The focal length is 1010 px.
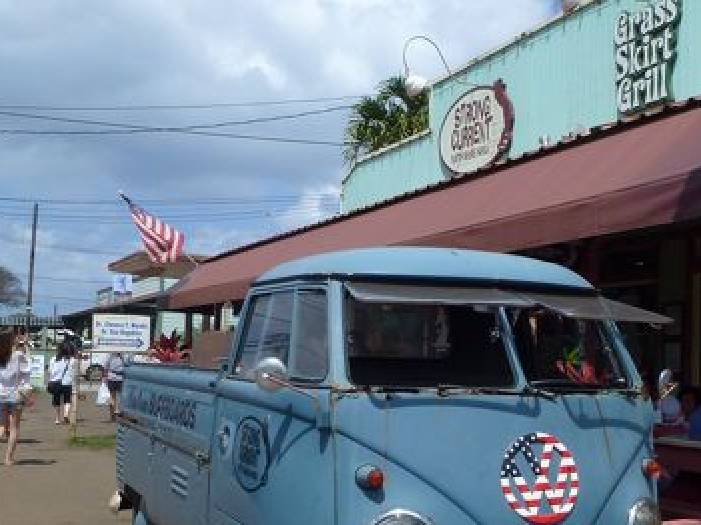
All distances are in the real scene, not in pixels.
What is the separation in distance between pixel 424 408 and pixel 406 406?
0.26ft

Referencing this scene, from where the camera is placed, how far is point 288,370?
4.73 metres

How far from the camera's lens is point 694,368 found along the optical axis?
9280mm

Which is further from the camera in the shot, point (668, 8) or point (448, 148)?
point (448, 148)

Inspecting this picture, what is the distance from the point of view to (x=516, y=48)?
14179 mm

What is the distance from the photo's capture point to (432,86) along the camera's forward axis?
16.6 meters

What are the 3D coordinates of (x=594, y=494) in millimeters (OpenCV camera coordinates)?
(1050, 998, 4253)

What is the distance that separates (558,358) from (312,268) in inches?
51.4

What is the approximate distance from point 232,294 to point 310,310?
24.0 ft

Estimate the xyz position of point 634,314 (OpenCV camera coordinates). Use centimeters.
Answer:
(141, 26, 491)

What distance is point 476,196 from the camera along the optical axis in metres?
8.94

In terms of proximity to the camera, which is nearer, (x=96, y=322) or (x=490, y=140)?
(x=490, y=140)

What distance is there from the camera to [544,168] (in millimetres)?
8211

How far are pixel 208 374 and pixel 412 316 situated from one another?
1.55 metres

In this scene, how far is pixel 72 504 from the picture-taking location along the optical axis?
10865 mm

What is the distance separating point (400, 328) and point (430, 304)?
436 millimetres

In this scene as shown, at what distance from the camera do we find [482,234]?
25.8 feet

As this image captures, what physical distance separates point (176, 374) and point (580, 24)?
8.43 metres

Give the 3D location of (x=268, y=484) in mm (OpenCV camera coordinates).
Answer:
(-358, 976, 4428)

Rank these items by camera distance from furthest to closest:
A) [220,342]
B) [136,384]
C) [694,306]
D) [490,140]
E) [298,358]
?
1. [490,140]
2. [694,306]
3. [136,384]
4. [220,342]
5. [298,358]

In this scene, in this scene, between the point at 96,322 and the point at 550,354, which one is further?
the point at 96,322

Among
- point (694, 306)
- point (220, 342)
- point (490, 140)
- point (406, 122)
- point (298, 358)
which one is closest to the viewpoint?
point (298, 358)

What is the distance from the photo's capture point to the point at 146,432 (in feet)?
23.3
